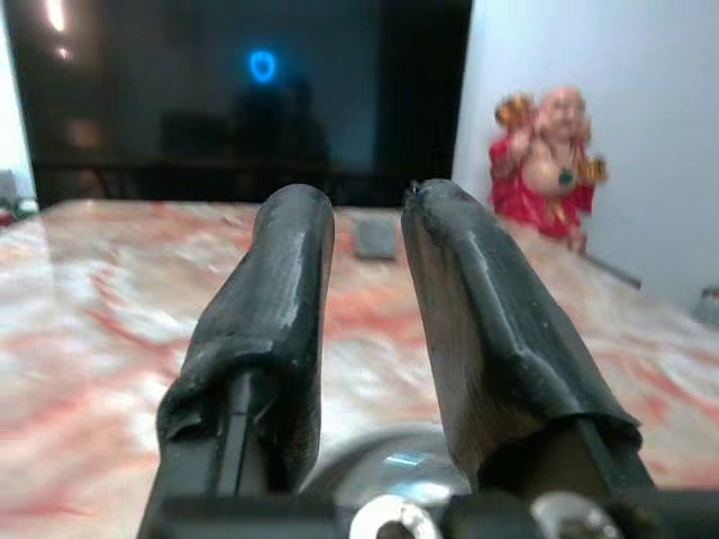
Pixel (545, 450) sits 6.8 cm from the camera.
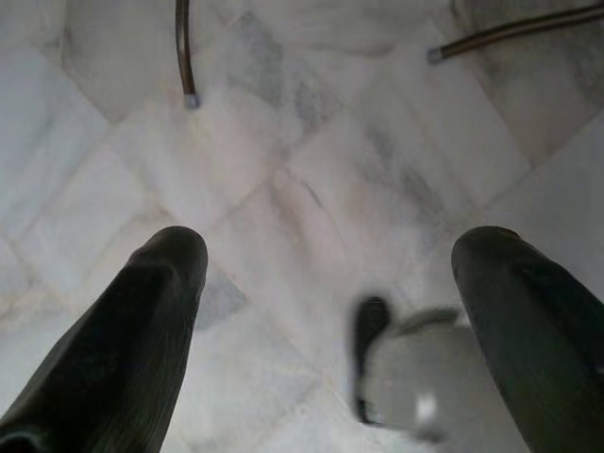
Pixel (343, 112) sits 62.6 cm from the camera.
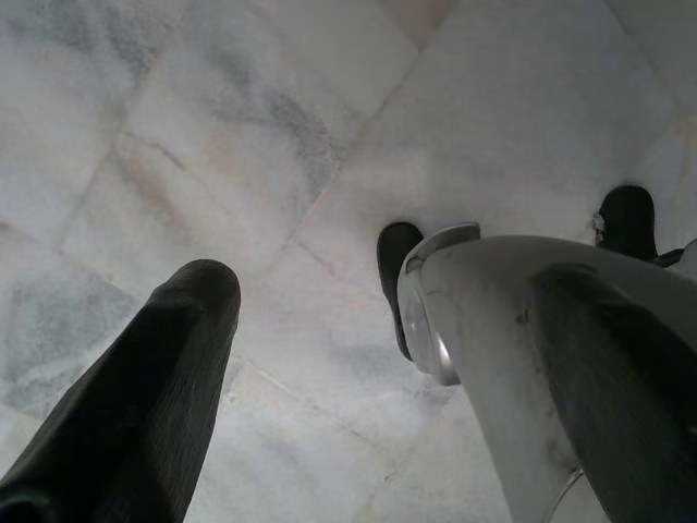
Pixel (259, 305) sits 59.2 cm from the camera.
